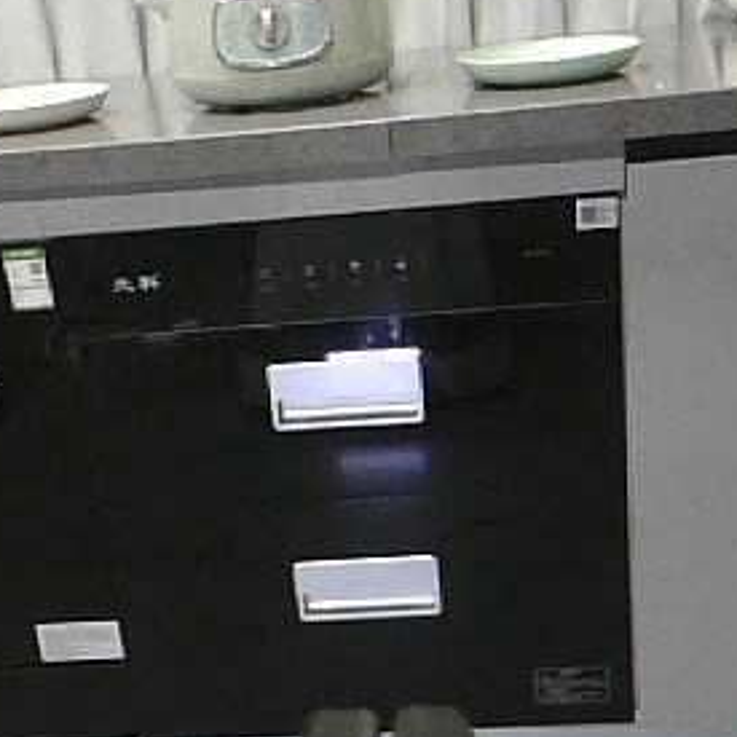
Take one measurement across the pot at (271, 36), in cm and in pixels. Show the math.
Actual size ≈ 23.4 cm
Endpoints: (169, 47), (390, 25)
Size in pixels = sqrt((390 - 169)^2 + (47 - 25)^2) = 222 px
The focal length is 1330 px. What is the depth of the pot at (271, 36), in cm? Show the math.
Distance = focal length * actual size / size in pixels = 1330 * 23.4 / 222 = 140.2 cm
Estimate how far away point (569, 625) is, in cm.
149.8
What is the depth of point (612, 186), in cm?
129.3
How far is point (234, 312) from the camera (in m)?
1.372
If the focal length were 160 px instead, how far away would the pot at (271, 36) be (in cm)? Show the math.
Distance = focal length * actual size / size in pixels = 160 * 23.4 / 222 = 16.9 cm
